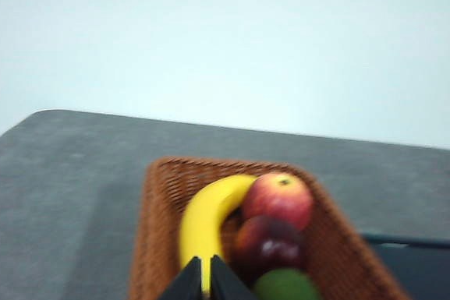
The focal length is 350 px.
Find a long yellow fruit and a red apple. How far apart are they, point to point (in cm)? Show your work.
Long yellow fruit: at (213, 203), depth ≈ 35.4 cm
Red apple: at (279, 195), depth ≈ 34.2 cm
Difference across the image ≈ 6.4 cm
Depth difference = 35.4 - 34.2 = 1.2 cm
Straight-line distance = sqrt(difference across the image^2 + depth difference^2) = sqrt(6.4^2 + 1.2^2) = 6.5 cm
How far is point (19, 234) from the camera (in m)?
0.35
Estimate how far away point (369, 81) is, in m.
0.69
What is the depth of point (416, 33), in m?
0.65
